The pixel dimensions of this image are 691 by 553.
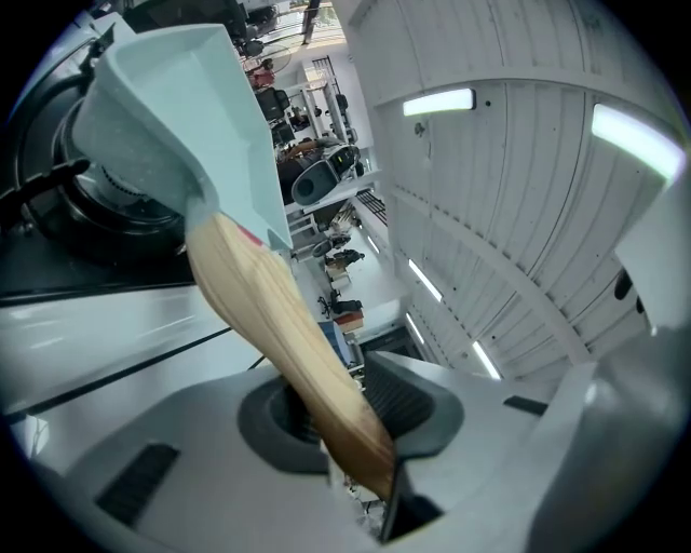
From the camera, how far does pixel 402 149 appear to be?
2569 millimetres

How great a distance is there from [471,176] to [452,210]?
0.58 metres

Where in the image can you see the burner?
[103, 205]

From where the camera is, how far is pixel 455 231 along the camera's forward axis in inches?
84.56

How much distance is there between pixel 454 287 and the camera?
2.52 meters

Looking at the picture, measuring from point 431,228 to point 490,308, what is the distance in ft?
5.16

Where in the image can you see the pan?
(173,108)

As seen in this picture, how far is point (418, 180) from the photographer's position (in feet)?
8.34

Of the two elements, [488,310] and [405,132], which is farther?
[405,132]

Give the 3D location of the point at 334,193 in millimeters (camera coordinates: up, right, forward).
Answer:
(1679, -242, 3135)

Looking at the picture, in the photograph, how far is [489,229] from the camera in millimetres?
1552

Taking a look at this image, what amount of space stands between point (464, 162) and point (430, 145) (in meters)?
0.71

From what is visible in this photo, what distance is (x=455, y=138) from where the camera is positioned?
146.8 centimetres

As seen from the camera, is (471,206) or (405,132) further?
(405,132)

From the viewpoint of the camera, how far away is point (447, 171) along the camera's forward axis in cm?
184.6

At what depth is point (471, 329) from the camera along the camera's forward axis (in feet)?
7.42

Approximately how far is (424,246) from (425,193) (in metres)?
1.02

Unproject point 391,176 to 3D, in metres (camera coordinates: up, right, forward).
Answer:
(2.251, 1.029, 3.303)

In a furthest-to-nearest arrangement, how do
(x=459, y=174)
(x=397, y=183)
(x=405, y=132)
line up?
(x=397, y=183)
(x=405, y=132)
(x=459, y=174)

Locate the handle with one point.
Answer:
[284,341]
